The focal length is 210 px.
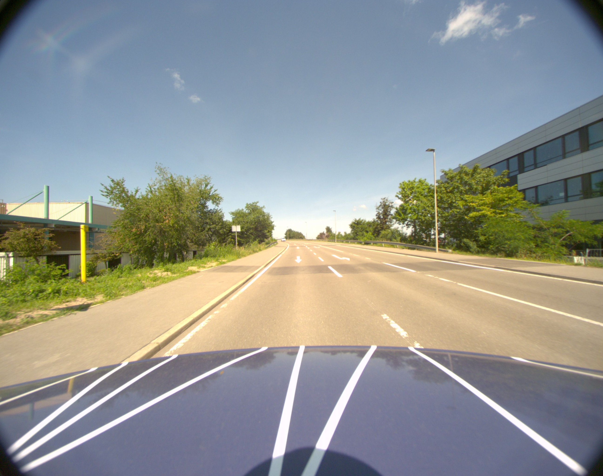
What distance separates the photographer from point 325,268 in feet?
38.3

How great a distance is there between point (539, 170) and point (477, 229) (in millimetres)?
16479

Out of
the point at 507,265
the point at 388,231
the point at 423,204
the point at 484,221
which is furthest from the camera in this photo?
the point at 388,231

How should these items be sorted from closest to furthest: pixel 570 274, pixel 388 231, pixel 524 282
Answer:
1. pixel 524 282
2. pixel 570 274
3. pixel 388 231

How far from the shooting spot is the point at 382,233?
103ft

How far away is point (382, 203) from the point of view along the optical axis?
33.3 metres

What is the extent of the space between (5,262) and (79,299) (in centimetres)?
1708

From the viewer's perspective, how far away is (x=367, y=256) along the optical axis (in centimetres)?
1803

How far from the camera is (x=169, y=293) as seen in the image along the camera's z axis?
6.36m

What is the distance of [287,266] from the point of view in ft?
43.1

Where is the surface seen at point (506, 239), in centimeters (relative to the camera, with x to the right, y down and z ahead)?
(1155, -5, 1197)

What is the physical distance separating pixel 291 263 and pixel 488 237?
12.0 metres

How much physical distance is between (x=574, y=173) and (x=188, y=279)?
33309 millimetres

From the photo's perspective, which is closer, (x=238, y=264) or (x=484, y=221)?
(x=238, y=264)

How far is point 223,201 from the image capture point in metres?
19.1

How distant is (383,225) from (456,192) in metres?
16.1

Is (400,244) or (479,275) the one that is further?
(400,244)

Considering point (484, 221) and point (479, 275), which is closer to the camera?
point (479, 275)

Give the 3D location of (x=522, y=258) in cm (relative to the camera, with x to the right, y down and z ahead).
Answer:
(1157, 94, 1115)

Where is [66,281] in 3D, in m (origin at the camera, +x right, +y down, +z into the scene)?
(-8.70, 1.51, 7.80)

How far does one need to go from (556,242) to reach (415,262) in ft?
21.6

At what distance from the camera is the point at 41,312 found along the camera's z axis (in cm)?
469

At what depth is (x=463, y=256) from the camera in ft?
45.8
